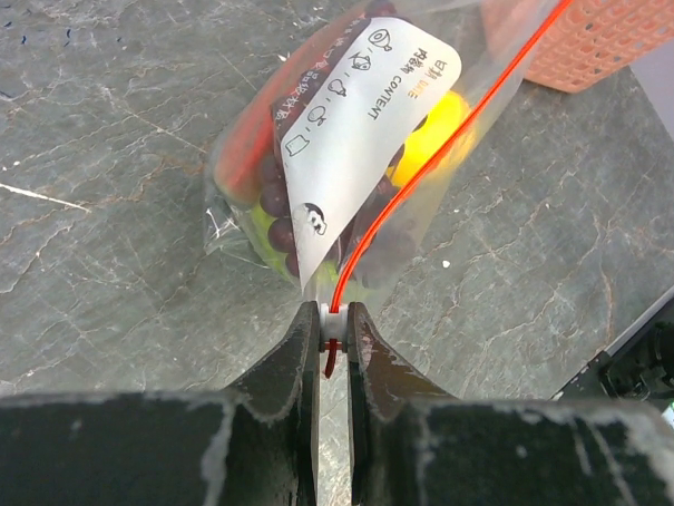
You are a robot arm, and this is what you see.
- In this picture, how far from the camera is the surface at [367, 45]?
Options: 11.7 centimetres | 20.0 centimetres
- 20.0 centimetres
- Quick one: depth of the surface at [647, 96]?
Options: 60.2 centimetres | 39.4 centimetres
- 60.2 centimetres
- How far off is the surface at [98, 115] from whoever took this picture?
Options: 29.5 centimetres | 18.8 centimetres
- 29.5 centimetres
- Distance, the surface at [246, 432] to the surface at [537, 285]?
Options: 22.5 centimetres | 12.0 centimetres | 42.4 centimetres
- 42.4 centimetres
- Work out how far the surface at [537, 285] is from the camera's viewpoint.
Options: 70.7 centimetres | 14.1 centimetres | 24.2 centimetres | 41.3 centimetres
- 41.3 centimetres
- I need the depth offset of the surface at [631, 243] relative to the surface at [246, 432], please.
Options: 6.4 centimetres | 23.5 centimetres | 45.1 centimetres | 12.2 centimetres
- 45.1 centimetres
